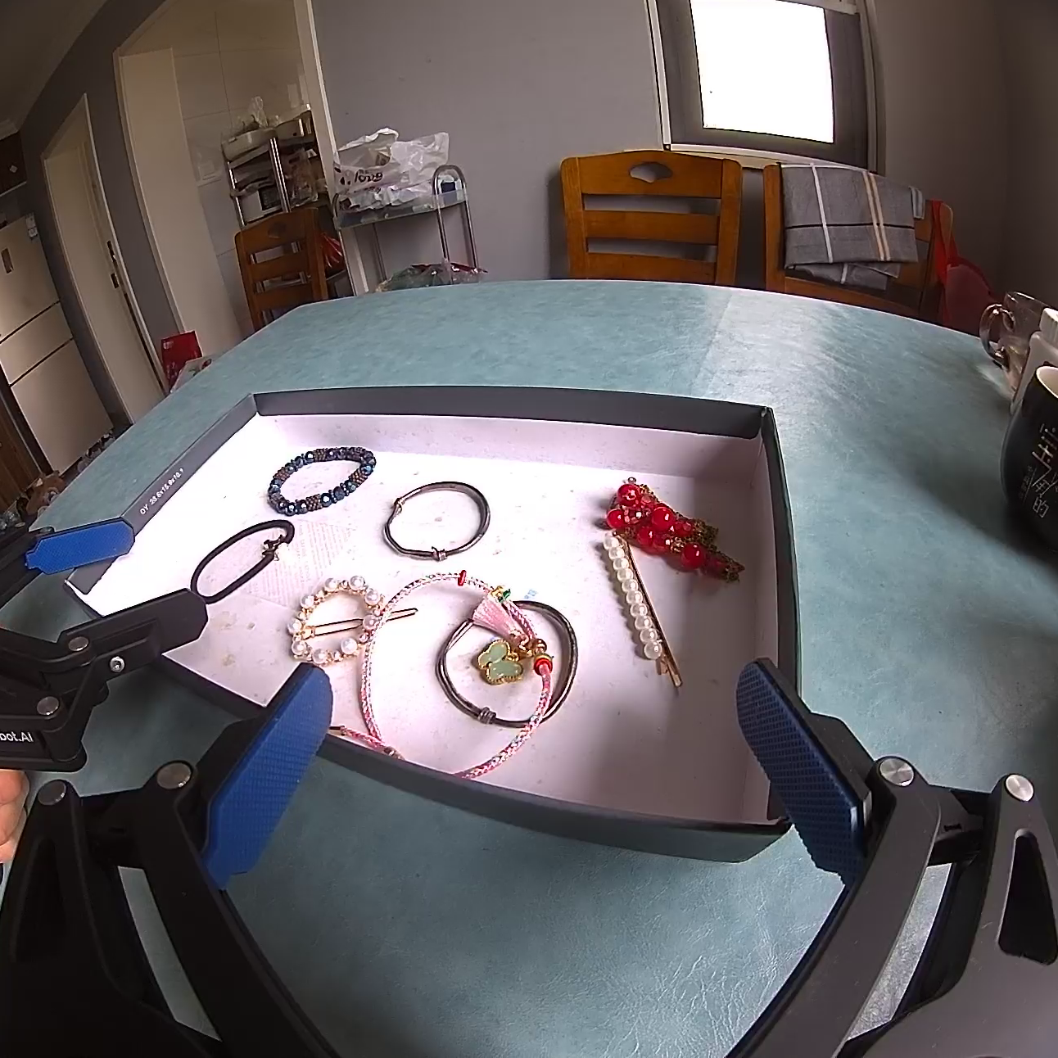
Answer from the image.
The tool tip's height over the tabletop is 3.1cm.
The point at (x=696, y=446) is 1.9cm above the tabletop.
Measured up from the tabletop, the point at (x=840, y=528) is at 0.0cm.
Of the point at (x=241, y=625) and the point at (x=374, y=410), the point at (x=241, y=625) is lower.
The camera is 14.5cm above the tabletop.
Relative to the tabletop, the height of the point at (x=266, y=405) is 3.3cm.
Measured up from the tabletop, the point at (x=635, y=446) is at 1.5cm.
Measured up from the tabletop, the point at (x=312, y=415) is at 2.5cm.
